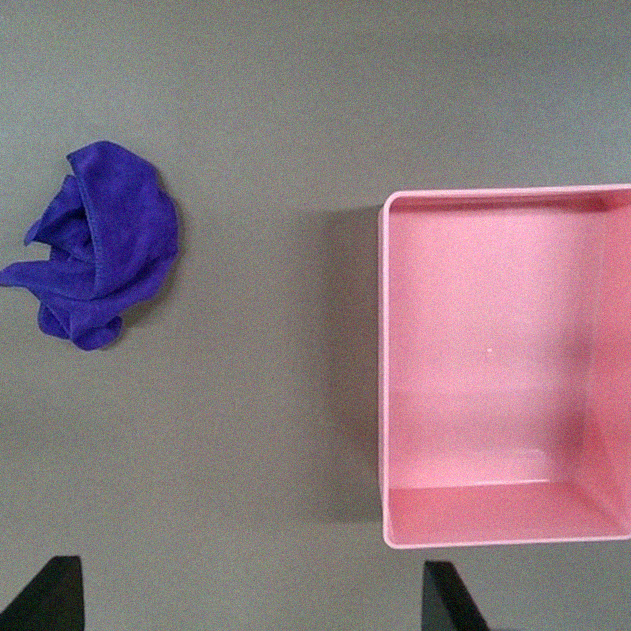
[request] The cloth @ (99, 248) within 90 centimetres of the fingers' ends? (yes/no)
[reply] yes
